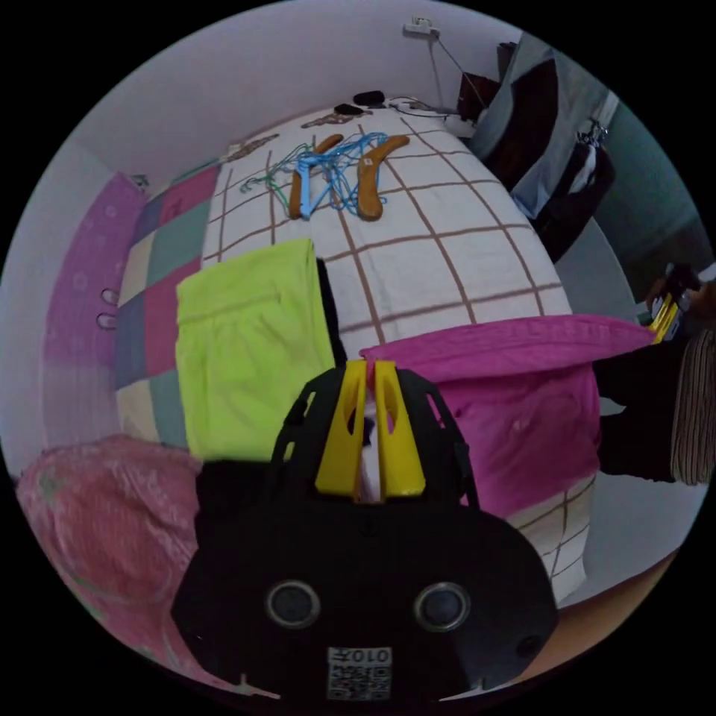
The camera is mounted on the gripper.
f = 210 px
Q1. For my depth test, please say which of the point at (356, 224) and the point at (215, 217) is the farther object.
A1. The point at (215, 217) is farther.

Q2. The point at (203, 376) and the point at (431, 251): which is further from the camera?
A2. That would be the point at (431, 251).

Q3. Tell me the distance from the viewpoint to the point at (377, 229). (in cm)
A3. 48.2 cm or so.

